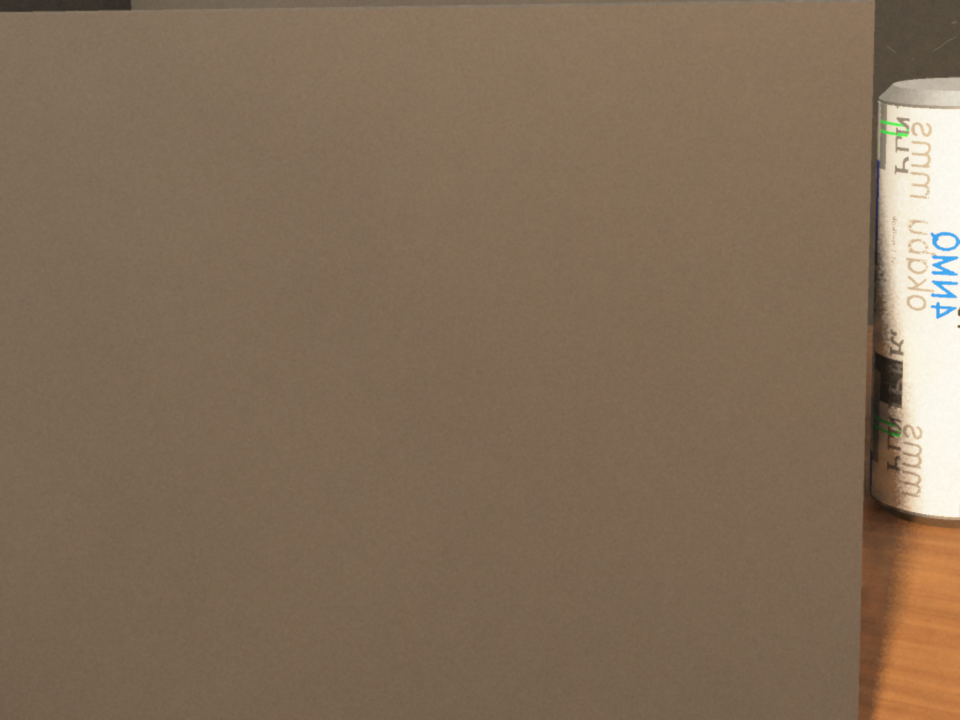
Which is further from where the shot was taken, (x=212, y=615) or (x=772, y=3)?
(x=212, y=615)

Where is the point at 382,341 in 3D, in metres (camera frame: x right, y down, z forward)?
(-0.021, -0.004, 0.406)

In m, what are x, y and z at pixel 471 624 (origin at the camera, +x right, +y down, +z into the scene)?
(-0.002, 0.057, 0.417)

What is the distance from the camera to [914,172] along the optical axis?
572mm

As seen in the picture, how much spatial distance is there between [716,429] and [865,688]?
11.1 centimetres

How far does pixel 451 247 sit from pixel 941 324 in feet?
0.75

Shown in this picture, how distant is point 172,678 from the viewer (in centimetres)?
43.2

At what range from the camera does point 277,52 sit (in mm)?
395

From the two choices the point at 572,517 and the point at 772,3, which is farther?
the point at 572,517

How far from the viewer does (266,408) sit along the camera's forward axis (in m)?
0.41

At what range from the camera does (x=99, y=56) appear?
0.40 meters

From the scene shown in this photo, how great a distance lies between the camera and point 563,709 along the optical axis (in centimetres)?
41.8

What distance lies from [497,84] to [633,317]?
0.181ft

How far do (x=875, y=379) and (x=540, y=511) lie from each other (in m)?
0.23

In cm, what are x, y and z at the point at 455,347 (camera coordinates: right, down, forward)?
(-0.5, -0.3, 40.3)

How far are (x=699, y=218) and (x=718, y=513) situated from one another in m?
0.06

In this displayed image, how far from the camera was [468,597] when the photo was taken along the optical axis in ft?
1.36

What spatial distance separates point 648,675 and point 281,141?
0.14m

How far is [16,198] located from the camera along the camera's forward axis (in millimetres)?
412

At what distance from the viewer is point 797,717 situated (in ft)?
1.34
